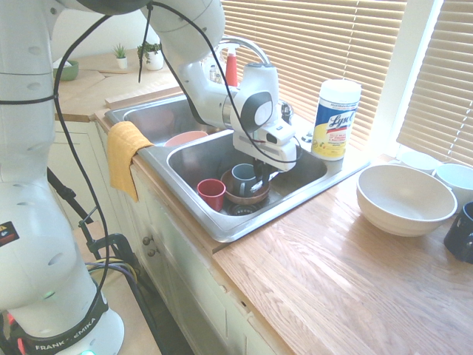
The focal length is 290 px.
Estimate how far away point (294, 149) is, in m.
0.72
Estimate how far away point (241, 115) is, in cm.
59.7
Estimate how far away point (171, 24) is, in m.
0.40
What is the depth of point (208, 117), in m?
0.65
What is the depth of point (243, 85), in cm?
61.9
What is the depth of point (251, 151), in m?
0.80
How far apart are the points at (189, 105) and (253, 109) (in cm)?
15.5
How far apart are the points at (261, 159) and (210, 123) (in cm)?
19.2
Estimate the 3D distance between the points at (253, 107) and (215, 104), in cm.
8.5
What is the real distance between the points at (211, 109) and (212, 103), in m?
0.01
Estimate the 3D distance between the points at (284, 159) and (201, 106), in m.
0.24
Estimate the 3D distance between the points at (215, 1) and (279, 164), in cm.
41.9
